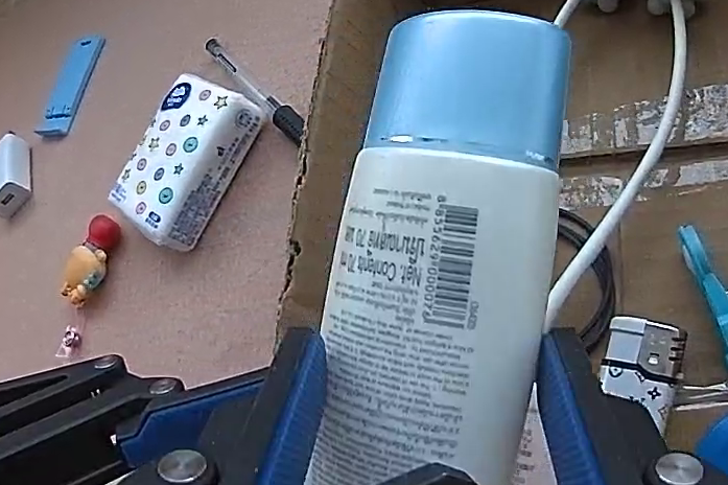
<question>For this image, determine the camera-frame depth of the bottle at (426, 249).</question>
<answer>113 mm</answer>
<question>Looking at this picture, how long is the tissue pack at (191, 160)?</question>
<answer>75 mm</answer>
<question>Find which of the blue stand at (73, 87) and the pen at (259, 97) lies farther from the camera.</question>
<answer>the blue stand</answer>
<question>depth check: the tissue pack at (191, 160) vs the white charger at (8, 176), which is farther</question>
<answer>the white charger</answer>
